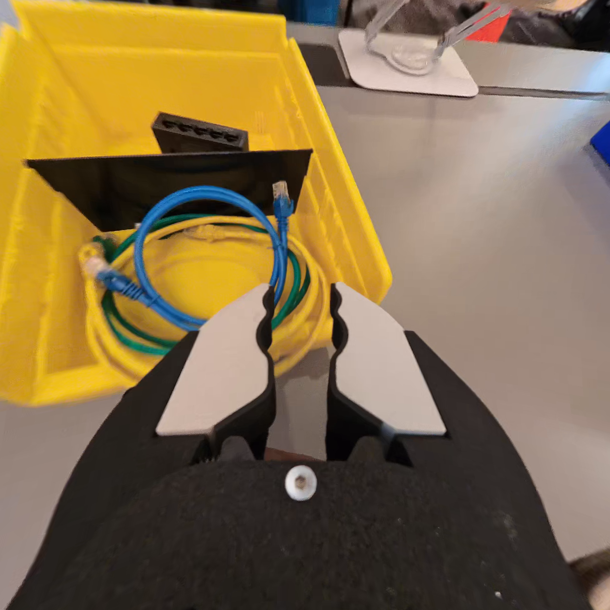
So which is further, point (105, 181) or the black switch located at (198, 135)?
black switch located at (198, 135)

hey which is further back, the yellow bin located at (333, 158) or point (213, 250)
point (213, 250)

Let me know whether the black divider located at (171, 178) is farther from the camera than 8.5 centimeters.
Yes

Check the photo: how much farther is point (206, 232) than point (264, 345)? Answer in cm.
13.6

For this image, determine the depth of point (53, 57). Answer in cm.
21.8

